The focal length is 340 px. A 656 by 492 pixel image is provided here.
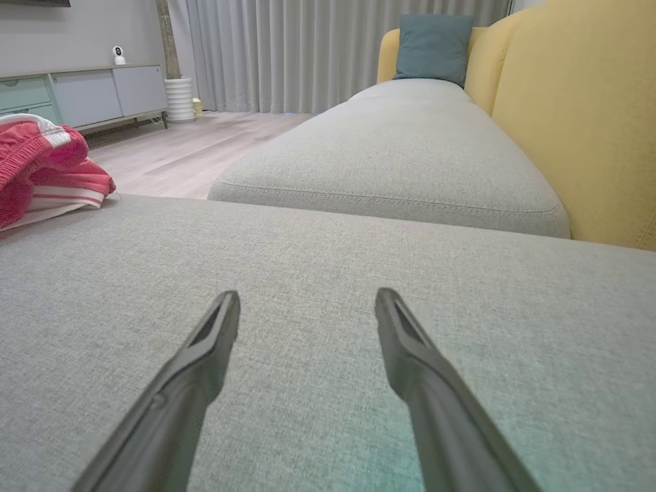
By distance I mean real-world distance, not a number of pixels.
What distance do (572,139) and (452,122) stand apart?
0.314 m

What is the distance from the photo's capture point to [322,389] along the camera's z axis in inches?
5.25

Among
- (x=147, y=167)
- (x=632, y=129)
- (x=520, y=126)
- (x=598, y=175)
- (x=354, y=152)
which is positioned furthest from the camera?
(x=147, y=167)

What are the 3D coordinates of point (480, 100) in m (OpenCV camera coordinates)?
(0.643, -0.612, 1.515)

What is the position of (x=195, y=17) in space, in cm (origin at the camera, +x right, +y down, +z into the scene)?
(-135.2, -232.6, 346.6)

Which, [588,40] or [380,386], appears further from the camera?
[588,40]

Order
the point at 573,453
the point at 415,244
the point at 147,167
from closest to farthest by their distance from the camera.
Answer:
the point at 573,453, the point at 415,244, the point at 147,167

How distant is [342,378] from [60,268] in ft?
0.685

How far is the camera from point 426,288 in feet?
0.650

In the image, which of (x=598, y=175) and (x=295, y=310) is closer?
(x=295, y=310)

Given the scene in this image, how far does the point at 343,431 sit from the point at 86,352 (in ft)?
0.411

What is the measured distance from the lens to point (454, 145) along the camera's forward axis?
0.617 meters

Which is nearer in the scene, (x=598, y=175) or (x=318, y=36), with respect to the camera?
(x=598, y=175)

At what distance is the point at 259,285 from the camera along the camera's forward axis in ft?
0.645

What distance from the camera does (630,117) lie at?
1.376 feet

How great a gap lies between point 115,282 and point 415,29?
2.687m

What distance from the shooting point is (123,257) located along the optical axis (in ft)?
0.752

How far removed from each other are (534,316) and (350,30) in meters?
3.675

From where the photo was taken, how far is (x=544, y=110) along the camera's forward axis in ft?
2.378

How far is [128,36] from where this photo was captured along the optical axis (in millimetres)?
2771

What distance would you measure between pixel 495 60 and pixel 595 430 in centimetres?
158.9

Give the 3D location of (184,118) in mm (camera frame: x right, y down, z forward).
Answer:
(-1360, -1210, 3197)

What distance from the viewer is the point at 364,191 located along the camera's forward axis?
495mm
